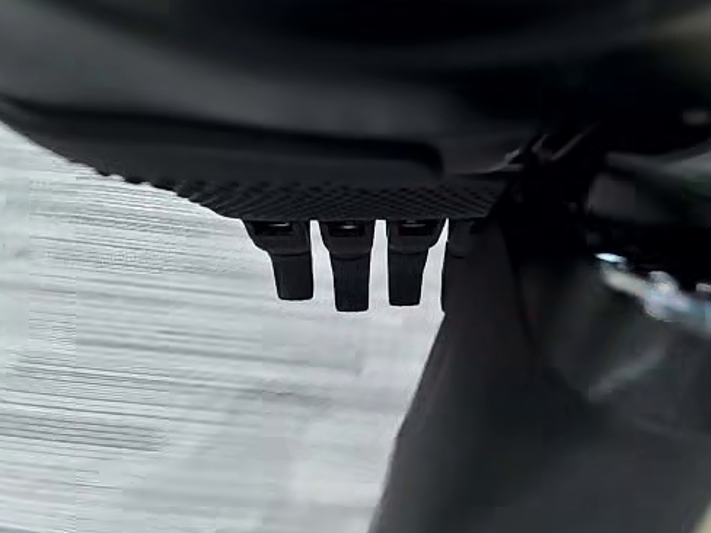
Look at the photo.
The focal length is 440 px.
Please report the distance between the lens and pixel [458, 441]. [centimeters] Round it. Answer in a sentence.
I'd say 7 cm.
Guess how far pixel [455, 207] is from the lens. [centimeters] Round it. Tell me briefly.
Estimated at 8 cm.
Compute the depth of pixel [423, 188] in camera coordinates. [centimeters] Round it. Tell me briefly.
Around 7 cm.
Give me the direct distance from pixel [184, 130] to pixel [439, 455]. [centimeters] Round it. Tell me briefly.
roughly 7 cm
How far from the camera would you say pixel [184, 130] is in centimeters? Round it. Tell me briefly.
Approximately 6 cm.
